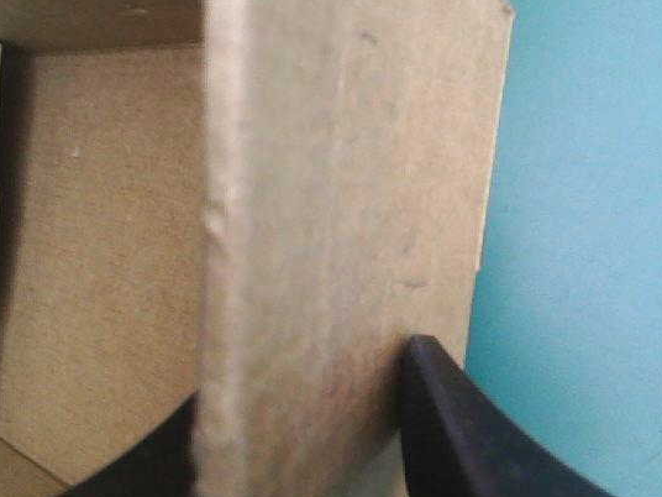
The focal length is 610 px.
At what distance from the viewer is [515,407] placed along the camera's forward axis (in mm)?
279

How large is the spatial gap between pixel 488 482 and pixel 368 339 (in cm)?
3.5

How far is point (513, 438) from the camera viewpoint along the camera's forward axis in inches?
3.34

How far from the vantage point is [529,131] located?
293mm

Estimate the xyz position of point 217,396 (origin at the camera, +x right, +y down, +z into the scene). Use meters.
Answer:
(-0.013, 0.017, 0.072)

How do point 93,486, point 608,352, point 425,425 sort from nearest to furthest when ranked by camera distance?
point 93,486 → point 425,425 → point 608,352

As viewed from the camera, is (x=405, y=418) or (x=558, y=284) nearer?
(x=405, y=418)

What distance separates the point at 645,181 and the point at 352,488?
227mm

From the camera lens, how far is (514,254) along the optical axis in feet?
0.94

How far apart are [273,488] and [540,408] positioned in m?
0.22

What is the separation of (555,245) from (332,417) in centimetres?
21.5

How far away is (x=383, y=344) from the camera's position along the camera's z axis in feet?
0.36

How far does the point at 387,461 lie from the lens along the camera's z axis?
124 mm

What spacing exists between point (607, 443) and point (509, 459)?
217mm

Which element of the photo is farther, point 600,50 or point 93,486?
point 600,50

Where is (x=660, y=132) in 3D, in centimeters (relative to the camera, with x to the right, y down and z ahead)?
(14.9, -5.2, 27.6)

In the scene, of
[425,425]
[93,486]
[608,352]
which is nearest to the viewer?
[93,486]

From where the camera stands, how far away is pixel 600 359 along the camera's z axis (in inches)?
10.68

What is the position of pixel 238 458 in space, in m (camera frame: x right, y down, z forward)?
(-0.011, 0.025, 0.074)

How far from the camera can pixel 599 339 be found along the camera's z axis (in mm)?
272

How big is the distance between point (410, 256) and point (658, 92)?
0.734 ft

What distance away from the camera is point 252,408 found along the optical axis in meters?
0.07
